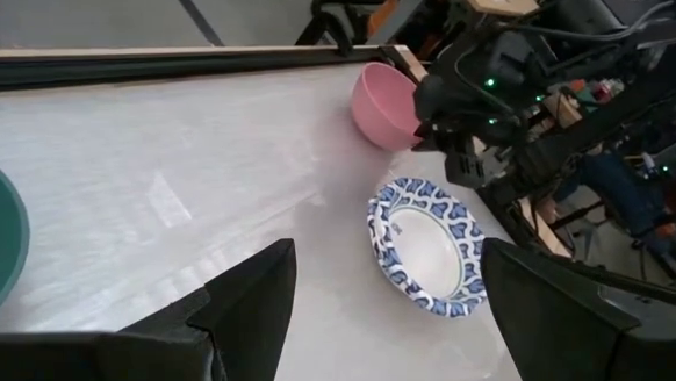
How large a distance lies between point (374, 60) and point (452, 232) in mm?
422

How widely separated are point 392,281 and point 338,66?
0.43 m

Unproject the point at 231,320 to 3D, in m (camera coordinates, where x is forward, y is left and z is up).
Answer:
(0.066, 0.018, -0.022)

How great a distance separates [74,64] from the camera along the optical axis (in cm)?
36.4

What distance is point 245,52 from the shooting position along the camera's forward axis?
0.53 metres

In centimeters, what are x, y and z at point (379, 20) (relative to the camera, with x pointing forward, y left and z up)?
(281.7, -31.3, 128.2)

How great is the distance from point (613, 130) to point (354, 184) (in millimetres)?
406

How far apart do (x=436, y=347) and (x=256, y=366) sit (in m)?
0.43

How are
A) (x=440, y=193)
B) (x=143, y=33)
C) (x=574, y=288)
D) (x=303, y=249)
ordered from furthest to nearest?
1. (x=143, y=33)
2. (x=440, y=193)
3. (x=303, y=249)
4. (x=574, y=288)

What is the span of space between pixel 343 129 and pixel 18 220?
1.424ft

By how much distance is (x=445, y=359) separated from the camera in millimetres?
454

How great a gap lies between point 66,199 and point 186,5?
193.9 centimetres

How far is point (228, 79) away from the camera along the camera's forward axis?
0.50m

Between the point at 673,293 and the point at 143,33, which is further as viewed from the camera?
the point at 143,33

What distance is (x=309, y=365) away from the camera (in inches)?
13.82

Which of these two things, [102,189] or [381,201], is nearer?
[102,189]

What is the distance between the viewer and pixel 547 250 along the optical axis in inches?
29.02

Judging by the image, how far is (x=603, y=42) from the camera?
337 millimetres

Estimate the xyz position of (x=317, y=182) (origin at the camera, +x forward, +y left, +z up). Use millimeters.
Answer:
(494, 26, 10)

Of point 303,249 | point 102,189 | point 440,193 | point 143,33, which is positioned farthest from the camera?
point 143,33

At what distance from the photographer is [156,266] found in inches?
12.71

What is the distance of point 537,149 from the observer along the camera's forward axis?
0.64 m
